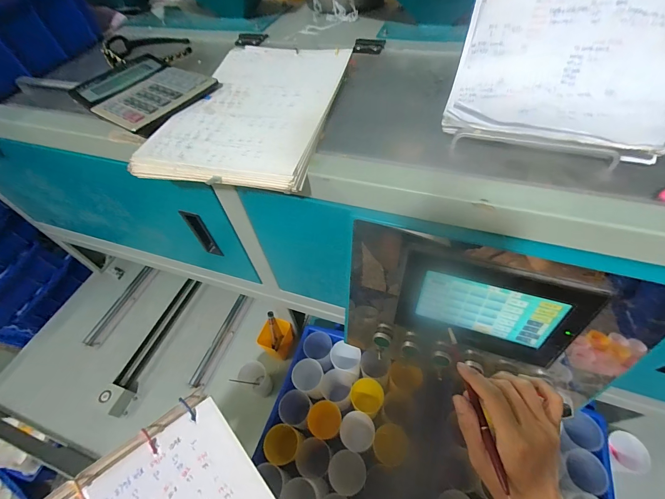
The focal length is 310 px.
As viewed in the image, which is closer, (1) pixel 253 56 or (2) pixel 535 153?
(2) pixel 535 153

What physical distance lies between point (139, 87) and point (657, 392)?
86.4 cm

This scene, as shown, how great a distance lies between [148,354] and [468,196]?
2.831 ft

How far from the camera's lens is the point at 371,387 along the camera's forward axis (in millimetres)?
606

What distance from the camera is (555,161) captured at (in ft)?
1.13

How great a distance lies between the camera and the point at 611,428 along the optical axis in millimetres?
611

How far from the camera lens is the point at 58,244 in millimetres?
910

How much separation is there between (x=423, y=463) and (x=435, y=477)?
26 mm

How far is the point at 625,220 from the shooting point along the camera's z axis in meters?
0.30

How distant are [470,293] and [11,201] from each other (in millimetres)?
1002

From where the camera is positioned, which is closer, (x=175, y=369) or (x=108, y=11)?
(x=108, y=11)

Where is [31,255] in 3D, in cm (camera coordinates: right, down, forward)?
(-83.6, 1.8, 86.7)

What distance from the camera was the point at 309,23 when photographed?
0.63 meters

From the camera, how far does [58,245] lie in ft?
3.06

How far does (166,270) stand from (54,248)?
0.31m

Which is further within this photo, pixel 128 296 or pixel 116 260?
pixel 116 260

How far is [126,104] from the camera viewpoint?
42.4 cm

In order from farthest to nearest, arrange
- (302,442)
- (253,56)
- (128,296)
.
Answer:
(128,296) > (302,442) > (253,56)

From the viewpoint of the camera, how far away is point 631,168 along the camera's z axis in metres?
0.33

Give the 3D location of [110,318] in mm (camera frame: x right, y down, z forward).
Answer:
(-631, 196, 886)

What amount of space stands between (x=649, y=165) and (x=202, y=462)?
0.53m

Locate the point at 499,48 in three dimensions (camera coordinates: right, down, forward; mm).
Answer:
(187, -225, 349)

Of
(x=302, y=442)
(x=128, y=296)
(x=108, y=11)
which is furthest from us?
(x=128, y=296)
